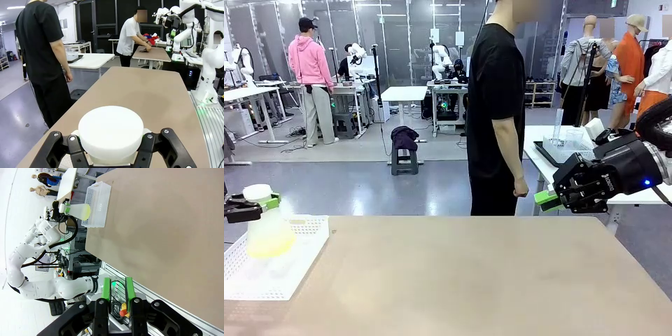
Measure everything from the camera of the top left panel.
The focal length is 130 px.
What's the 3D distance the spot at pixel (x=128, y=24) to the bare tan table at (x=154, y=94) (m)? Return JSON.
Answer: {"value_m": 1.599}
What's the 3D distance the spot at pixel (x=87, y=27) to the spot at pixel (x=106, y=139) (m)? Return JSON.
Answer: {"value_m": 5.668}
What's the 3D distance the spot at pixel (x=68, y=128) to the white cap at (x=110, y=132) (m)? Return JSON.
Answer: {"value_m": 0.413}
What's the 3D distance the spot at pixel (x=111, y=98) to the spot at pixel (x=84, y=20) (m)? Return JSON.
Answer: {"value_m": 5.317}
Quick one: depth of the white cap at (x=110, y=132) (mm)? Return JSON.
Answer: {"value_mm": 94}
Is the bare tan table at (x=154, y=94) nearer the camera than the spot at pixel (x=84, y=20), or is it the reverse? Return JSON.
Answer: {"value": "bare tan table at (x=154, y=94)"}
